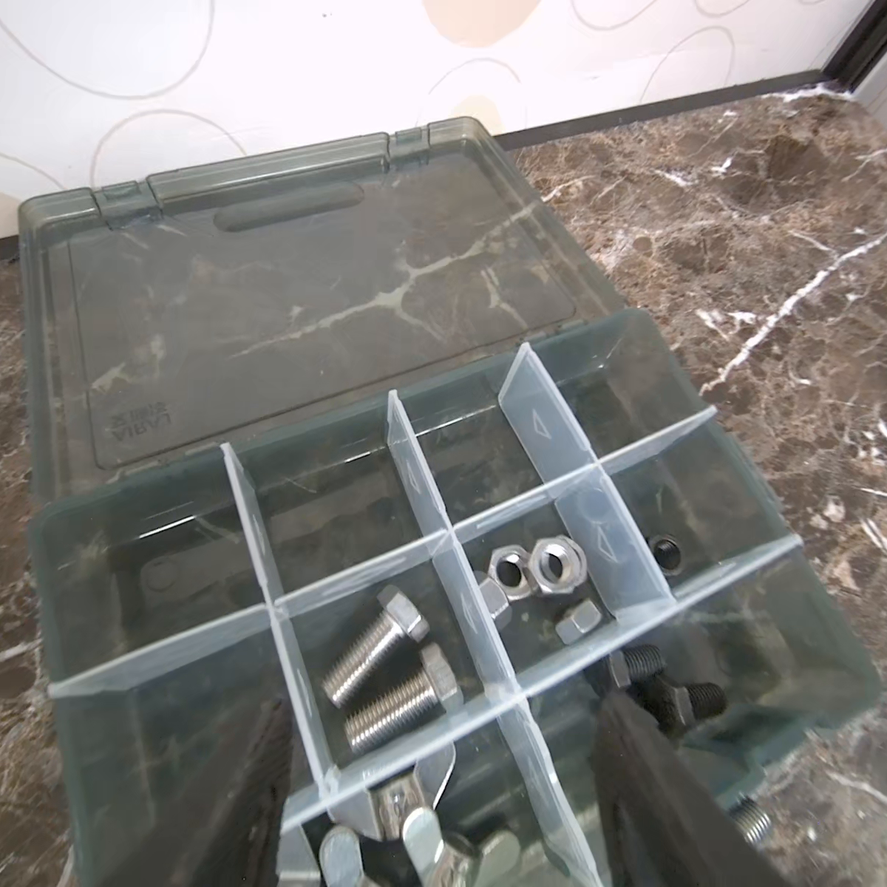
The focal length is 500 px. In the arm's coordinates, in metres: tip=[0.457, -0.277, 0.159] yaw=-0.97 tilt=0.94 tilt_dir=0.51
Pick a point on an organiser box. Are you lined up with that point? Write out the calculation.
Organiser box: at (838, 653)
Spot straight below the gripper: (404, 714)
Gap right in the picture ≈ 0.189 m
Gap up in the picture ≈ 0.022 m
Picture right, in the arm's axes = (cos(yaw), sin(yaw)) = (cos(-0.97), sin(-0.97)) = (0.565, -0.825)
Picture up, in the arm's axes = (-sin(yaw), cos(yaw)) = (0.825, 0.565)
Move = gap right × picture right + gap up × picture up = 0.189 × (0.565, -0.825) + 0.022 × (0.825, 0.565) = (0.125, -0.143) m
Target = tip + move = (0.457, -0.277) + (0.125, -0.143) = (0.582, -0.420) m
Length of the move = √(0.125² + (-0.143)²) = 0.190 m
Lined up (within 0.02 m)? 0.190 ≥ 0.02, so no
